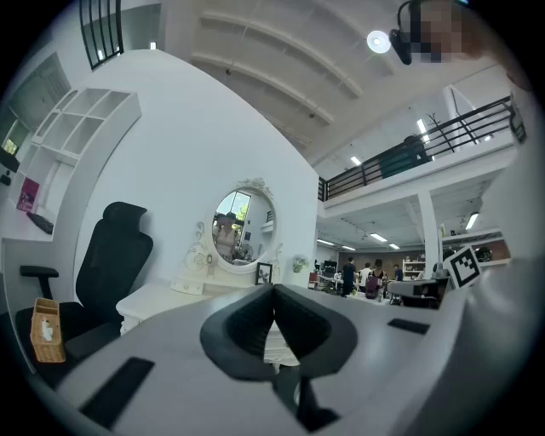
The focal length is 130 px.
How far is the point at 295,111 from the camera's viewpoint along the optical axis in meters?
3.941

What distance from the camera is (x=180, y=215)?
731mm

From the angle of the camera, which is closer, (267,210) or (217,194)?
(217,194)

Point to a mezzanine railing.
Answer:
[427, 148]

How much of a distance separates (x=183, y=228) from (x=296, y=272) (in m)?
0.841

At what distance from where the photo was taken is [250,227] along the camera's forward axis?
95.7 cm

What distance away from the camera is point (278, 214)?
1.021 m

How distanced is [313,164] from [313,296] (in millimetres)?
5777

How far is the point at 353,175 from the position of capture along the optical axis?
10.375 ft

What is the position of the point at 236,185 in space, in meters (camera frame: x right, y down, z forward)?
(-0.263, -0.251, 0.910)

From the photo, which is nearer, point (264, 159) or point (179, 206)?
point (179, 206)

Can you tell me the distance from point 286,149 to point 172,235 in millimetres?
1302

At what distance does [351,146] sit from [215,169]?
5675mm

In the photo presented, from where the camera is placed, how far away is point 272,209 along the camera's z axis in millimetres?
1027

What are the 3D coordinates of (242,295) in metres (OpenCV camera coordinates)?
(-0.021, 0.054, 0.082)

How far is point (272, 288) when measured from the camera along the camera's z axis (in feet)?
0.325

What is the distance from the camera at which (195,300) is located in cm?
51.8

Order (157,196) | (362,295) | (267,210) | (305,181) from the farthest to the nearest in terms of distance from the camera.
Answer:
(362,295)
(305,181)
(267,210)
(157,196)
